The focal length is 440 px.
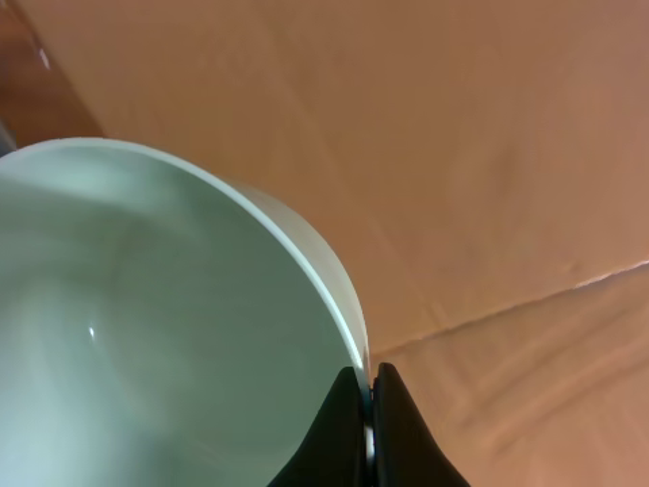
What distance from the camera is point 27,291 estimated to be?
0.142m

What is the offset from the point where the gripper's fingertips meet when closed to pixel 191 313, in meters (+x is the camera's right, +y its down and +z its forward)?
(-0.052, -0.011, 0.056)

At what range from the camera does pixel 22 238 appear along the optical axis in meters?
0.132

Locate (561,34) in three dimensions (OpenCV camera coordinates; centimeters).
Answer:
(11.3, -9.9, 19.8)

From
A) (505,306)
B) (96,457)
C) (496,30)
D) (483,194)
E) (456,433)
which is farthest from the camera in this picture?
(456,433)

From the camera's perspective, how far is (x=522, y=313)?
0.874 feet

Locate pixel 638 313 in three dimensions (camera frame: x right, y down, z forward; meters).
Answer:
(0.179, 0.040, 0.234)

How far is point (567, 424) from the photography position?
0.929ft

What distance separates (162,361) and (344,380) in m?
0.093

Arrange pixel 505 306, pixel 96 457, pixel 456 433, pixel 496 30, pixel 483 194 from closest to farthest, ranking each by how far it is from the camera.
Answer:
pixel 96 457
pixel 496 30
pixel 483 194
pixel 505 306
pixel 456 433

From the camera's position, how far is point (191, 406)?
0.517 ft

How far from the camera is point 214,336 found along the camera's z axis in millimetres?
151

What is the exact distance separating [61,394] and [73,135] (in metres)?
0.265

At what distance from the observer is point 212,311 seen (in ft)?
0.488

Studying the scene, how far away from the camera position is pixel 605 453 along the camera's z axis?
278mm

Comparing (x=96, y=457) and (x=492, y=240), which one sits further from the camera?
(x=492, y=240)

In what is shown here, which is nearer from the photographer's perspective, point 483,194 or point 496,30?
point 496,30

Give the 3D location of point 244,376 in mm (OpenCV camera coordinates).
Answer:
(-27, 45, 151)

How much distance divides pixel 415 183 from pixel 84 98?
27.6 cm

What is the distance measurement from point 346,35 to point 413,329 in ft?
0.641

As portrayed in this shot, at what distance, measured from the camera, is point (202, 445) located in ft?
0.516

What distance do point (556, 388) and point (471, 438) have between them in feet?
0.268

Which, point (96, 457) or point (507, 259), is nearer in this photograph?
point (96, 457)

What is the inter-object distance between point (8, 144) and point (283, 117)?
14.4cm

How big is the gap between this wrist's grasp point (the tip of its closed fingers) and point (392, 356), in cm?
24.2

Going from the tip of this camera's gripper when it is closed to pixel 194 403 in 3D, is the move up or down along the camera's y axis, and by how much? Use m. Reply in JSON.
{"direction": "down", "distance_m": 0.022}

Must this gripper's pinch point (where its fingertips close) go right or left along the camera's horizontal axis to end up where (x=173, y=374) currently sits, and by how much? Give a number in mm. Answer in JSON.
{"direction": "left", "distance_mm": 59}
